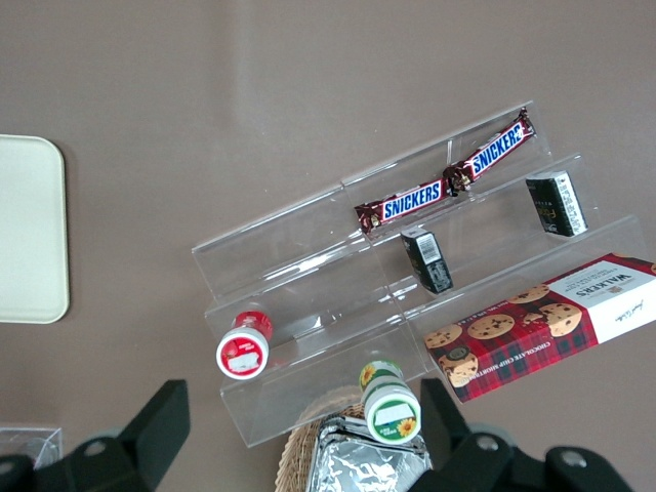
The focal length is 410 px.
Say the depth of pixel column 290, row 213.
~56.8 centimetres.
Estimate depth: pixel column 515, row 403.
~62.2 centimetres.
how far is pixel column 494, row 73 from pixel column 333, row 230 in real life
~31.1 centimetres.
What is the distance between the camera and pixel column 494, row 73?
~56.5 centimetres.
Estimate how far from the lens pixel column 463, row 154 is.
~57.4 centimetres.
